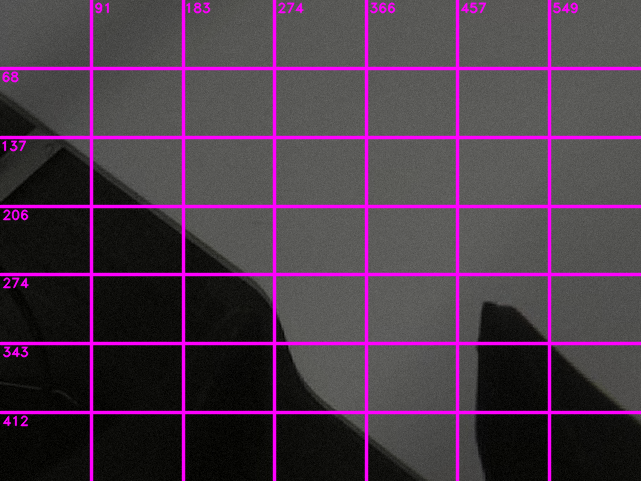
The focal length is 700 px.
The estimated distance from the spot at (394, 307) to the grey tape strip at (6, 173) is 976 mm.
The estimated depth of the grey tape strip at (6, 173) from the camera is 1146 mm.
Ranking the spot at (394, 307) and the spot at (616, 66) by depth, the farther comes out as the spot at (616, 66).
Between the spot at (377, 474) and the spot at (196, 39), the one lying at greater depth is the spot at (377, 474).
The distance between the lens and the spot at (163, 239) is 1116 mm.
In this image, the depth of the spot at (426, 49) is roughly 397 mm.
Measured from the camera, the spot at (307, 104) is 382 mm away.
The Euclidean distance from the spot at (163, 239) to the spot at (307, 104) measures 774 mm.
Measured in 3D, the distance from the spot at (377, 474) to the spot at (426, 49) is 737 mm.
